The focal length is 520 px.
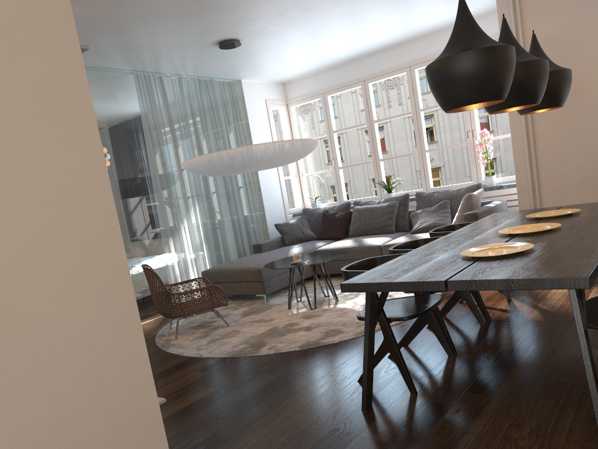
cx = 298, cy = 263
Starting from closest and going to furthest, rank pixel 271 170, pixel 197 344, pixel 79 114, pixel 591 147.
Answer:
1. pixel 79 114
2. pixel 197 344
3. pixel 591 147
4. pixel 271 170

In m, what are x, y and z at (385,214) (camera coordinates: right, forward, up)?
(1.08, 6.45, 0.61)

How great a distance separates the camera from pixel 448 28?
6308 millimetres

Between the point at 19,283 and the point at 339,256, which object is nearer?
the point at 19,283

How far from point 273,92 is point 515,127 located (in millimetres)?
3792

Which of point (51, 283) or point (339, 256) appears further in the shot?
point (339, 256)

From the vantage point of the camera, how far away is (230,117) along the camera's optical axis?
23.0ft

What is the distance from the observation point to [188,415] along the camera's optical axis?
9.76 feet

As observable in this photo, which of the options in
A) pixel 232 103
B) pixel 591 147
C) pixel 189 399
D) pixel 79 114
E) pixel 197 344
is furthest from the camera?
pixel 232 103

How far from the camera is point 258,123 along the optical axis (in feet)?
24.4

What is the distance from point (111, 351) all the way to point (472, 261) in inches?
78.8

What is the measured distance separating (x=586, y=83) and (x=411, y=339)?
3.18 metres

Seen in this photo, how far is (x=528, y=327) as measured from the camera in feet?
11.4

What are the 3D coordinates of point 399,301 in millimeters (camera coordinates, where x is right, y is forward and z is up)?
(607, 3132, -234)

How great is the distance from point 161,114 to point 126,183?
1010mm

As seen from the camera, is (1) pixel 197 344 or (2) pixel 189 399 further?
(1) pixel 197 344

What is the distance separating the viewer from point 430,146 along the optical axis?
6141 centimetres

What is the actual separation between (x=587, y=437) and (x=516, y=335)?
4.33 feet

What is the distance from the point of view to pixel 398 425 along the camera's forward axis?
2.44 meters

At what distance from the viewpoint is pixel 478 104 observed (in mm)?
2638

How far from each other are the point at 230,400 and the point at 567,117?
413cm

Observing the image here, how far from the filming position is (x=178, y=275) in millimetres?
6180

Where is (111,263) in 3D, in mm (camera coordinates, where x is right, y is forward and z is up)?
(-340, 935, 0)
